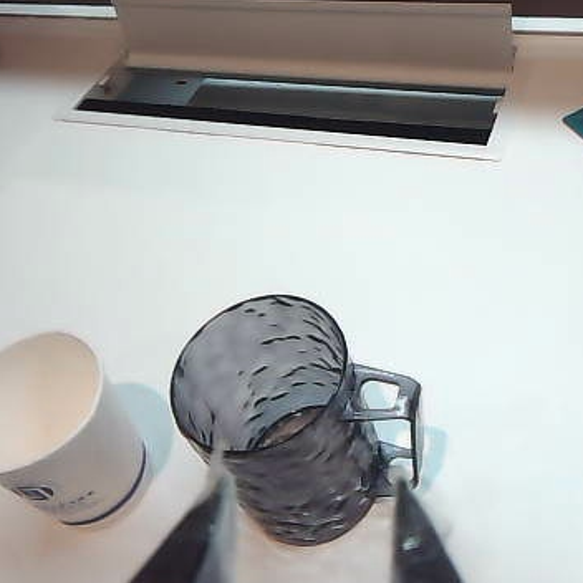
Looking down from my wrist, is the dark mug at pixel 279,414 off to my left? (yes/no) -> yes
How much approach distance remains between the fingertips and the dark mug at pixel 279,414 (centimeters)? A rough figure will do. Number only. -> 22
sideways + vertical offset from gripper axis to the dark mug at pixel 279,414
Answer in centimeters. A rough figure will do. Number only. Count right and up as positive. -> [-5, -23]
